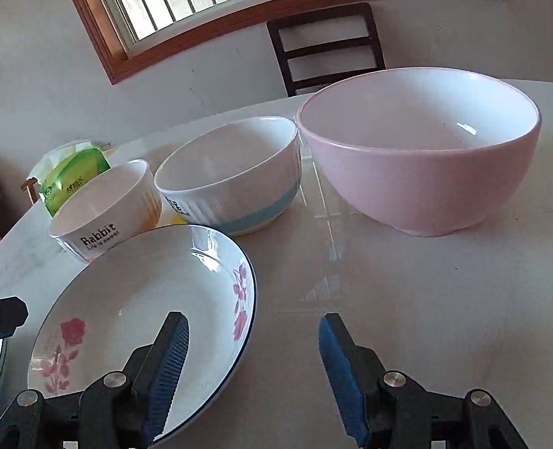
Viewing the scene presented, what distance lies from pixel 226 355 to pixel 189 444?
52mm

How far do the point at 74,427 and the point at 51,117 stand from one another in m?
1.658

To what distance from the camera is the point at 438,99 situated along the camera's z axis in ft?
0.635

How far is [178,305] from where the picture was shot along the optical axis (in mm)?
194

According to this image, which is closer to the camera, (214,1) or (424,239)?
(424,239)

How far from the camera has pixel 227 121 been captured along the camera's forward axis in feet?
1.603

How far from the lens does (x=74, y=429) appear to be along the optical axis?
54 mm

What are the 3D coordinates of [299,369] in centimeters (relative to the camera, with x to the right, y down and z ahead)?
(1.2, 7.0, 13.8)

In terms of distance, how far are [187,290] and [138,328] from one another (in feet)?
0.144

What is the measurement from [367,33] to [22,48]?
1515 mm

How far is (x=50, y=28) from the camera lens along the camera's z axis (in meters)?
0.882

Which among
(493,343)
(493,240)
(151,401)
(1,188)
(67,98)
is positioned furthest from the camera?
(1,188)

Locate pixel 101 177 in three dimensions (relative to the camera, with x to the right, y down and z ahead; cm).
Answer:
(-18.1, -5.2, 28.6)

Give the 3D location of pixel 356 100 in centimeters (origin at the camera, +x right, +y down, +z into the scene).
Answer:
(5.9, -9.1, 21.0)

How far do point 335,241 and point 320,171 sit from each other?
9.5 cm

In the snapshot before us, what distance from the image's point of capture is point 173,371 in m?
0.089

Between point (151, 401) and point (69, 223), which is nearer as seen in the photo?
point (151, 401)

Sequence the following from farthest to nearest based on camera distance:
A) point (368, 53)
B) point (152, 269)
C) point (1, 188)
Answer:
point (1, 188), point (368, 53), point (152, 269)

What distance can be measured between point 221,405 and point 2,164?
88.00 inches

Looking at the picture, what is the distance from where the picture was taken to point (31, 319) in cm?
22.8

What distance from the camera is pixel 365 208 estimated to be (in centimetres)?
16.1

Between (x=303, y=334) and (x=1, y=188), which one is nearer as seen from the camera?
(x=303, y=334)

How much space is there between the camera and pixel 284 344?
6.01 inches
